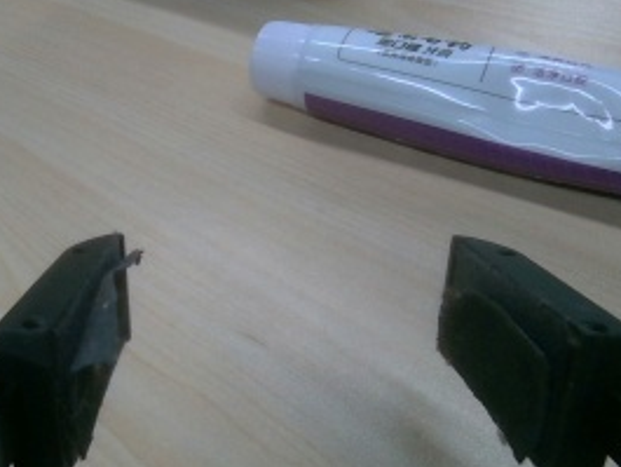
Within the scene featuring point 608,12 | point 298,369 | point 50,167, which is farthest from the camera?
point 608,12

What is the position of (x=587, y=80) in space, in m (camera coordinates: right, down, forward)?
(0.076, -0.043, 0.153)

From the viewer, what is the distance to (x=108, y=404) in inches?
5.36

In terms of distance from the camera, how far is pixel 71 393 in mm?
65

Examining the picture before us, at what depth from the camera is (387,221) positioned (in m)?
0.166

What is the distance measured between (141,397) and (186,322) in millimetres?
25

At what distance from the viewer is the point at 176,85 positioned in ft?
0.685

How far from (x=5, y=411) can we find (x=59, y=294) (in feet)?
0.055

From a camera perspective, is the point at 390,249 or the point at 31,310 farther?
the point at 390,249

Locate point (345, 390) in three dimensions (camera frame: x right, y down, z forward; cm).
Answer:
(0.9, 4.1, 13.7)

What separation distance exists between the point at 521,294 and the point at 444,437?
0.064 meters

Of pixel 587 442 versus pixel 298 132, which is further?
pixel 298 132

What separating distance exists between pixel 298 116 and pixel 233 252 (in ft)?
0.207

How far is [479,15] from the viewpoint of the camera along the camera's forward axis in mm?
220

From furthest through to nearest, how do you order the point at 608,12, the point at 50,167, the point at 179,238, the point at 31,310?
the point at 608,12 > the point at 50,167 > the point at 179,238 > the point at 31,310

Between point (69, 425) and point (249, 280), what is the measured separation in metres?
0.094

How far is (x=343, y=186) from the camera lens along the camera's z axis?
0.175 metres

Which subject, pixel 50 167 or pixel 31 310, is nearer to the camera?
pixel 31 310

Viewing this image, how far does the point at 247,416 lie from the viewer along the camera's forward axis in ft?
0.439

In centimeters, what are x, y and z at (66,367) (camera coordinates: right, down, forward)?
(-3.2, 1.8, 6.3)

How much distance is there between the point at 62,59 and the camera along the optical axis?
0.225 m

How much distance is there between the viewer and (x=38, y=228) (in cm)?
17.1

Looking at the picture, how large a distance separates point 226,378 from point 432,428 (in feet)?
0.178
